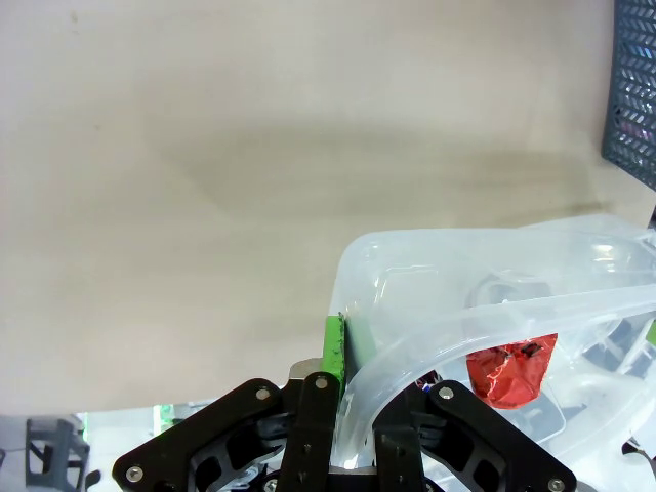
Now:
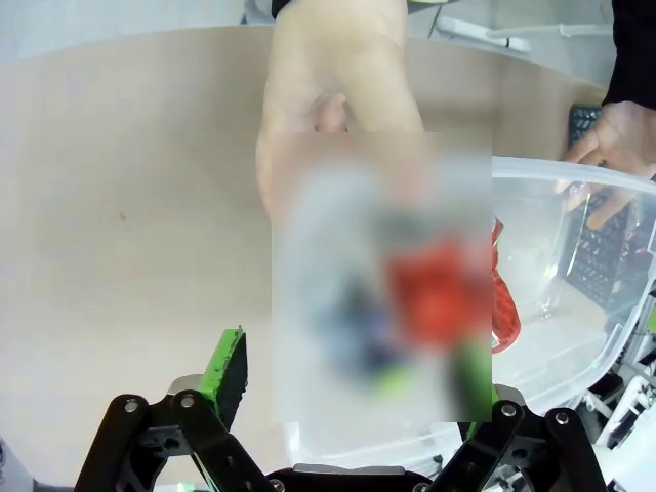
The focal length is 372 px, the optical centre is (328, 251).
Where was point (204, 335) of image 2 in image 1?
[169, 178]
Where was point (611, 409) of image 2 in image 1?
[623, 350]
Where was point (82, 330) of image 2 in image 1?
[16, 183]
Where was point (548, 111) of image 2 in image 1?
out of view
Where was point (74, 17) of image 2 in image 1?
out of view
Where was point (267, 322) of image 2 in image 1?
[256, 158]
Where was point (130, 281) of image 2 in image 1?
[75, 102]
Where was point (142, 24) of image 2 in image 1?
out of view
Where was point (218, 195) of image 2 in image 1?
out of view
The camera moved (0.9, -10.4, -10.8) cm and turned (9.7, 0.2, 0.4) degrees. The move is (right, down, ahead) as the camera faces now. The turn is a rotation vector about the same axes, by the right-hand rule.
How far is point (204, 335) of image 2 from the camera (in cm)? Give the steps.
Match in image 1: (169, 178)
Lens distortion: too large to triangulate
Depth by eye: about 39.1 cm
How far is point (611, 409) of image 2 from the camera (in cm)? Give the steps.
Match in image 1: (623, 350)
Lens distortion: too large to triangulate
Depth by eye: about 144.8 cm
